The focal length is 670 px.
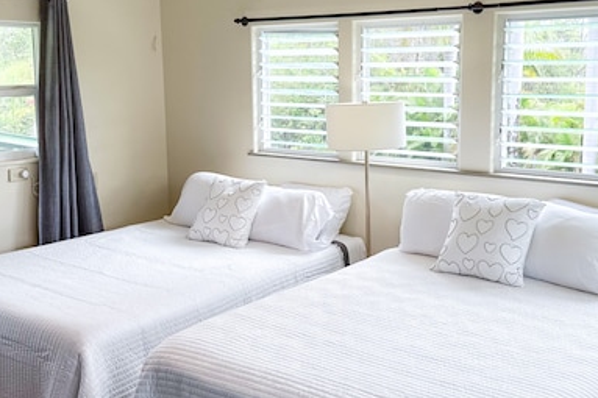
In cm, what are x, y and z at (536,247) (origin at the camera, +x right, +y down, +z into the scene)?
(105, 21, 294)

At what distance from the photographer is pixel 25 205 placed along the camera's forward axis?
4200 mm

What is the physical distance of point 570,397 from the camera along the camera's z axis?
196 cm

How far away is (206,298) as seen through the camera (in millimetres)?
3048

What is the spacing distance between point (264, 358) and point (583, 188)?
1859mm

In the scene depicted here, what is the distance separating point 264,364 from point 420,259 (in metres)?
1.30

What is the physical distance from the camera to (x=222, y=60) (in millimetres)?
4492

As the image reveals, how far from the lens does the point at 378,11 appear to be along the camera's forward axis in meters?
3.71

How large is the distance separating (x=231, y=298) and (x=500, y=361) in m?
1.35

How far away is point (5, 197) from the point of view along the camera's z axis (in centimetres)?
410

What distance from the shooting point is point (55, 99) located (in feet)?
13.3

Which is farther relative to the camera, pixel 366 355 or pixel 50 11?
pixel 50 11

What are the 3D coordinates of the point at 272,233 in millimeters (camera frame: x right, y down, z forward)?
(-146, 189, 3800)

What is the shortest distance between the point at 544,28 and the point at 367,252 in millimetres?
1585

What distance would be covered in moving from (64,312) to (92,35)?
86.2 inches

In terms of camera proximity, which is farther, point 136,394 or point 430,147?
point 430,147

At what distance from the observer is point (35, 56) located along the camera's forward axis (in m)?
4.19

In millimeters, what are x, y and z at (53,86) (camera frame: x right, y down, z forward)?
(-1452, -671, 4039)

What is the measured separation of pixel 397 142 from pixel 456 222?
1.99ft

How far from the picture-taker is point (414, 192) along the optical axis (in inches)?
138

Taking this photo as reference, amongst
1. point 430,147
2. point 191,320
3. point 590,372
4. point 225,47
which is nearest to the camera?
point 590,372

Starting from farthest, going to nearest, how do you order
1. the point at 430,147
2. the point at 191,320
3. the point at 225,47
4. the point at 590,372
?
the point at 225,47
the point at 430,147
the point at 191,320
the point at 590,372
